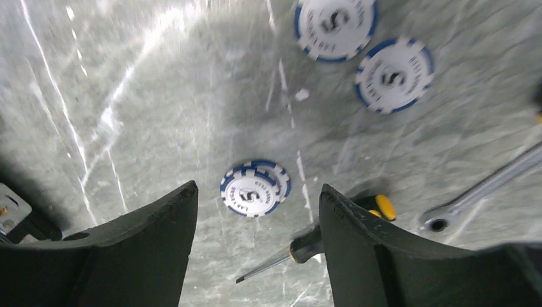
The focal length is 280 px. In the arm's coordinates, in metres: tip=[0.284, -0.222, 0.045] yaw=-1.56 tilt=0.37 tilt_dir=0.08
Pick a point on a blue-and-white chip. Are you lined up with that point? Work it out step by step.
Blue-and-white chip: pixel (395, 70)
Going straight down, the gripper lands at: (262, 154)
Offset right in the image ≈ 0.072 m
Offset up in the image ≈ 0.057 m
Image right, in the arm's axes = (cos(yaw), sin(yaw)) = (cos(-1.56), sin(-1.56)) = (0.011, -1.000)
Image up, in the arm's axes = (-sin(yaw), cos(yaw)) = (1.000, 0.011)
Move = offset right * image right + offset up * image up = 0.072 * (0.011, -1.000) + 0.057 * (1.000, 0.011) = (0.058, -0.071) m
Target = tip + move = (0.284, -0.222) + (0.058, -0.071) = (0.342, -0.293) m
Length of the move = sqrt(0.058^2 + (-0.071)^2) = 0.092 m
Lined up (within 0.02 m)? 0.092 >= 0.02, so no
